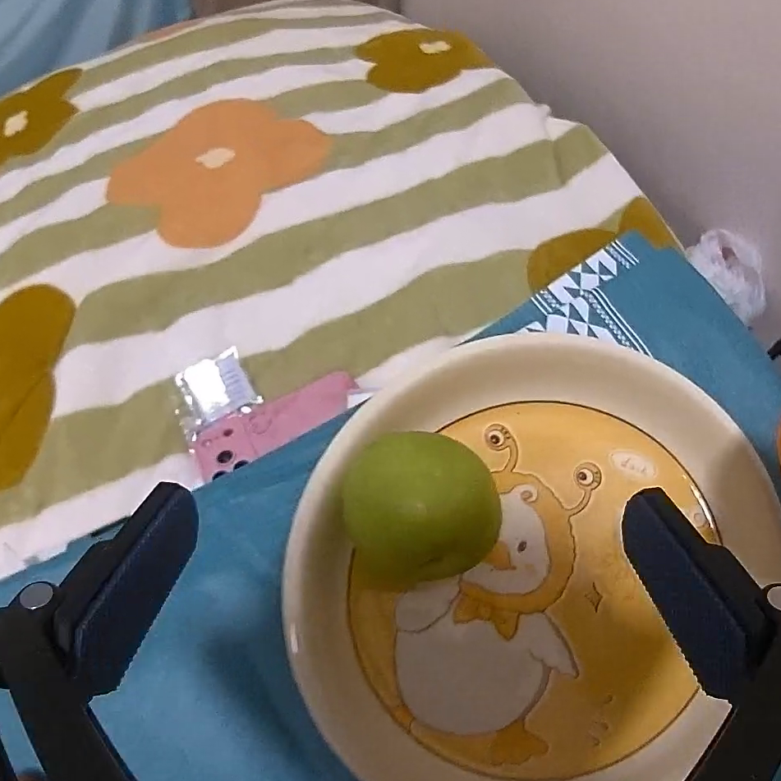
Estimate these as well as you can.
Work out how far the cream plate near [522, 699] is from the green apple near [422, 510].
About 9.1 cm apart.

How wide does the green apple measure?
About 4.9 cm, judging by the image.

Estimate how far from the lens the cloth near [208, 718] is.
14.1 cm from the camera.

